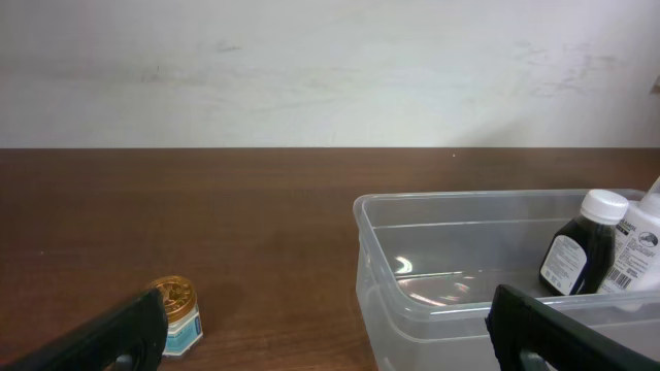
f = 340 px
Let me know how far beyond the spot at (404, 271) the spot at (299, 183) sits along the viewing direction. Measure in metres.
roughly 0.169 meters

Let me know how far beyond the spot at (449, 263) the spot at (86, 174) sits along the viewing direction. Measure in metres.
roughly 0.141 meters

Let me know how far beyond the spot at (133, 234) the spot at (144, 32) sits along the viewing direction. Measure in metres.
roughly 0.118 meters

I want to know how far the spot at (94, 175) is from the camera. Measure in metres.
roughly 0.485 meters

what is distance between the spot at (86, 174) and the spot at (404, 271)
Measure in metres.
roughly 0.469 meters

